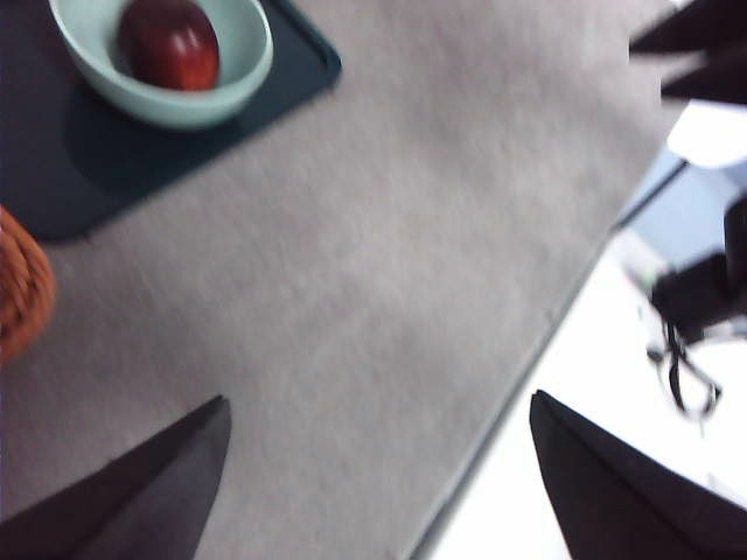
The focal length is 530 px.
in gripper-cam coordinates, is the teal bowl at column 86, row 22 an up move or a down move?
up
how far is the hand from the wicker basket at column 27, row 279 at the finger tips
[mm]
approximately 184 mm
Would you need to slide right to line up with the teal bowl at column 86, row 22? Reply YES or NO.
NO
